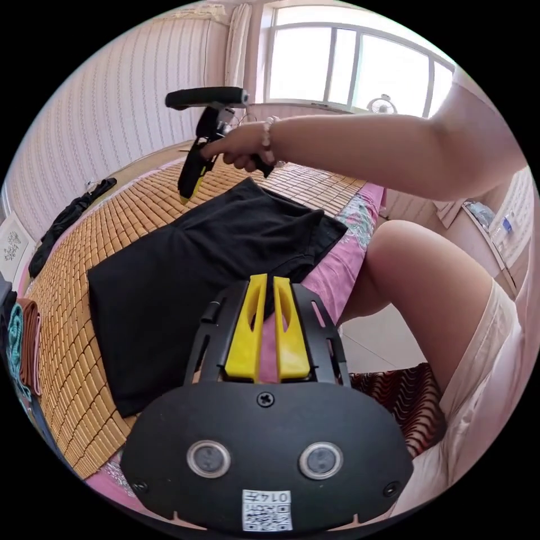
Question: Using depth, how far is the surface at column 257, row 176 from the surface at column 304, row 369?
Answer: Measured point to point, the surface at column 257, row 176 and the surface at column 304, row 369 are 62.5 cm apart.

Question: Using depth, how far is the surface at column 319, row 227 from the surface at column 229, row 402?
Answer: Measured point to point, the surface at column 319, row 227 and the surface at column 229, row 402 are 37.3 cm apart.

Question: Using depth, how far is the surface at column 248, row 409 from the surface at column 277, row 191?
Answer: Measured point to point, the surface at column 248, row 409 and the surface at column 277, row 191 are 52.7 cm apart.

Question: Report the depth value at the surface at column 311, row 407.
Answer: The z-distance from the camera to the surface at column 311, row 407 is 4.3 cm.

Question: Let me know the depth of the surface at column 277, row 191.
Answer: Seen from the camera, the surface at column 277, row 191 lies at a depth of 46.5 cm.

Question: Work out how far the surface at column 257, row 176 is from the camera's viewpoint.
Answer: The surface at column 257, row 176 sits 52.8 cm from the camera.

